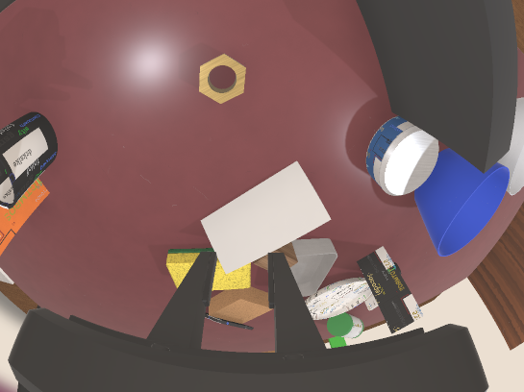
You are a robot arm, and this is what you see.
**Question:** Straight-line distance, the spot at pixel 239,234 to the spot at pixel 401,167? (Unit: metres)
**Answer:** 0.175

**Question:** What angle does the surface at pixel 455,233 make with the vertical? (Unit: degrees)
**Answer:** 13

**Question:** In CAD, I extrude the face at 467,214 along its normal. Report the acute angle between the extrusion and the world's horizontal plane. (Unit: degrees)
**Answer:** 14

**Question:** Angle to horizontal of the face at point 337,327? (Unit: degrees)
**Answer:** 90

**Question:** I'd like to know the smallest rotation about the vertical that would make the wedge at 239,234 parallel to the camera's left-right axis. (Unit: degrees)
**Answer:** 33

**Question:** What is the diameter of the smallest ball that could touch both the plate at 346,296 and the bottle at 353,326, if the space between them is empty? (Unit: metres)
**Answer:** 0.034

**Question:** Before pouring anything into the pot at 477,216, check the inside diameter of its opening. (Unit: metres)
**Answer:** 0.146

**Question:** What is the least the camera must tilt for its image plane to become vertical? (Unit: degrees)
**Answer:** 52

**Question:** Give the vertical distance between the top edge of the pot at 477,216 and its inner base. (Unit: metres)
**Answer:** 0.084

